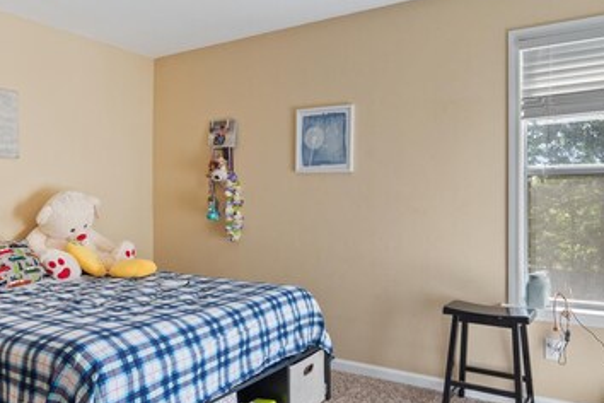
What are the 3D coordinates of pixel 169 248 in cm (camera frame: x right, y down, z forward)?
(-113, 40, 423)

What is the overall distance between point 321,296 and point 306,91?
57.4 inches

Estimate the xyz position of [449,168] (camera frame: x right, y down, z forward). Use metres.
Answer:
(0.91, -0.20, 2.96)

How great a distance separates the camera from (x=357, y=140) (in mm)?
3284

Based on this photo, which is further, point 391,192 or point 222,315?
point 391,192

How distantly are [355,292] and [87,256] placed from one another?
5.91 feet

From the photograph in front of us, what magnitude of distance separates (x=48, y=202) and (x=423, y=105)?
2605 millimetres

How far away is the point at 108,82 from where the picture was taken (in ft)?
13.0

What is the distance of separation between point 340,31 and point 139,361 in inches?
97.5

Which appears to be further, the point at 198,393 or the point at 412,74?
the point at 412,74

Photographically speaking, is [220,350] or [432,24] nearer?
[220,350]

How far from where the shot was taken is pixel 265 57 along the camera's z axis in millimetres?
3668

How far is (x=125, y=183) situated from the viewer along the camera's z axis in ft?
13.4

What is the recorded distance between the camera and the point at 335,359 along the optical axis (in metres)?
3.38

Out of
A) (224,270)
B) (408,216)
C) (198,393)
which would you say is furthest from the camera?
(224,270)

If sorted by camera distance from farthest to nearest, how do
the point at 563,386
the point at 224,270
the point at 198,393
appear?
the point at 224,270 → the point at 563,386 → the point at 198,393

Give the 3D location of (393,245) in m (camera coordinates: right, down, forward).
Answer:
(0.60, 0.28, 3.16)

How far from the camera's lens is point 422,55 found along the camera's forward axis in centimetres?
304

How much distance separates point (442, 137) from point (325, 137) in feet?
2.69

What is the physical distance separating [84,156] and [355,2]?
232 centimetres

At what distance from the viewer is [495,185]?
281cm

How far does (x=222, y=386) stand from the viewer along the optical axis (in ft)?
7.11

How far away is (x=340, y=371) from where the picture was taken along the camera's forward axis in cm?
334
